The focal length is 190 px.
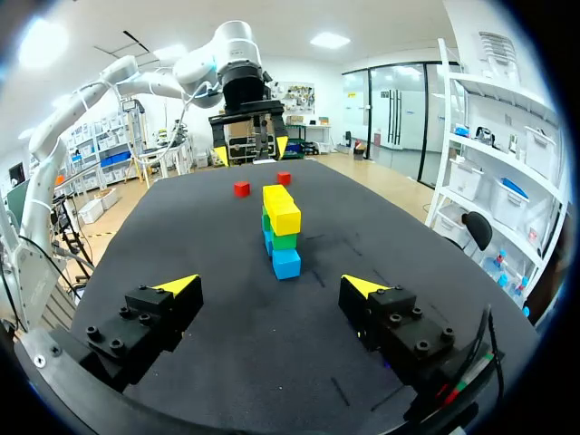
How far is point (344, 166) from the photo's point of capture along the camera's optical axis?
3538mm

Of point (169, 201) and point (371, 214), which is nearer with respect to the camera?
point (371, 214)

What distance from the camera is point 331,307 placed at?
0.640 ft

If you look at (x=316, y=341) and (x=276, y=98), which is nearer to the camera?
(x=316, y=341)

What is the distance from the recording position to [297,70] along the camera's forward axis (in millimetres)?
3721

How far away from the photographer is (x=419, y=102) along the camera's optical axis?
7.694 ft

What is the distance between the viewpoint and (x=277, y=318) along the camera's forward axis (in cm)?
18.6

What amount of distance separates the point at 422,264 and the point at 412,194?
9.117 feet

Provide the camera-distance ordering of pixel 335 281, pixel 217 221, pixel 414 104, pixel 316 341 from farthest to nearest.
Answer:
pixel 414 104
pixel 217 221
pixel 335 281
pixel 316 341

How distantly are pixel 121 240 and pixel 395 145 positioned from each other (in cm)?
428.5

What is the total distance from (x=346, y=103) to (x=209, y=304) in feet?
17.84

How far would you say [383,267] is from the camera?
244 mm

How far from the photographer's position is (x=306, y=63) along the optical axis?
367.2 cm

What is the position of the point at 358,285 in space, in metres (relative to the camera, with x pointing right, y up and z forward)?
(0.042, -0.039, 0.088)

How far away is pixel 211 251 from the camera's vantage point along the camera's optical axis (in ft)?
0.96

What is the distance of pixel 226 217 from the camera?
38.8 centimetres

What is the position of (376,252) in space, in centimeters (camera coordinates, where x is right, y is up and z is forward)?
(16.0, -6.7, 27.7)

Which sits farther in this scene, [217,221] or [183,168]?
[183,168]

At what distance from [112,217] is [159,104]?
278.7 cm

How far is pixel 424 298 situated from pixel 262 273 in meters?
0.23

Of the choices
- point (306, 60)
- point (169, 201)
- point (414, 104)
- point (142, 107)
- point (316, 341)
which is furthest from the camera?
point (306, 60)

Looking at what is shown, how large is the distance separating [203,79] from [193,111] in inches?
159.26

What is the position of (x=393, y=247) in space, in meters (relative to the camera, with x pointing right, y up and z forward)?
(0.199, -0.063, 0.282)
